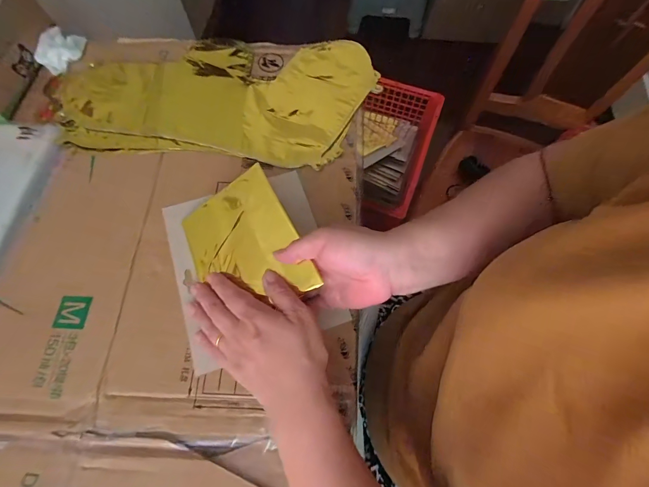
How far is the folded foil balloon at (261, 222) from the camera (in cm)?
31.0
